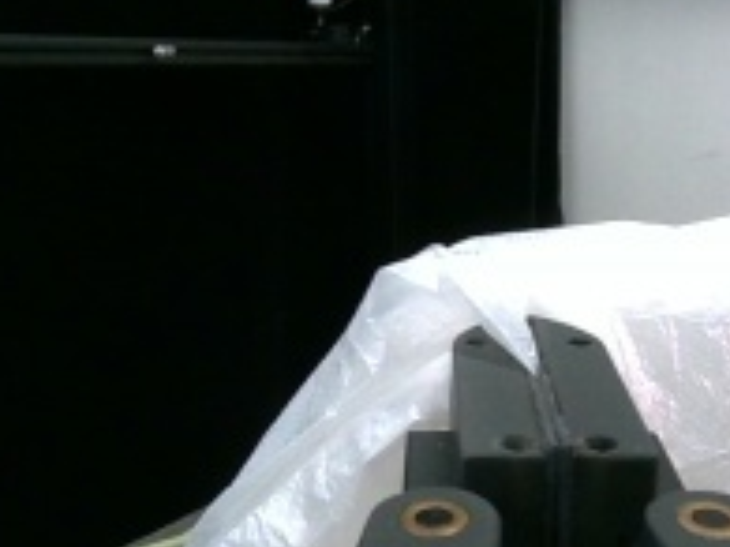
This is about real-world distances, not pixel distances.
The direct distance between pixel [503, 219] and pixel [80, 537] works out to 100.7 centimeters.
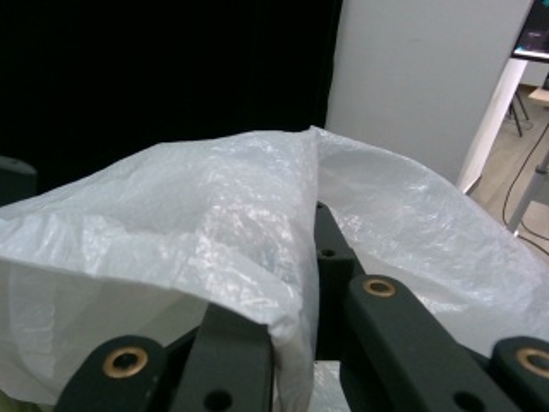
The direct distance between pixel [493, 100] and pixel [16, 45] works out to 175.3 centimeters.
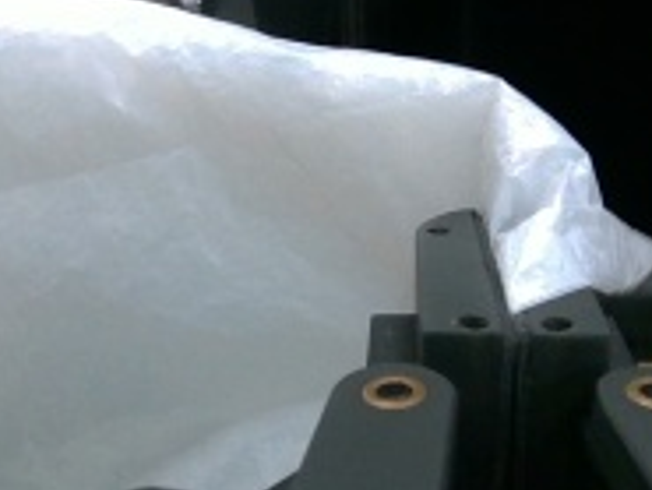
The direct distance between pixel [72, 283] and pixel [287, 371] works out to 4.9 centimeters.
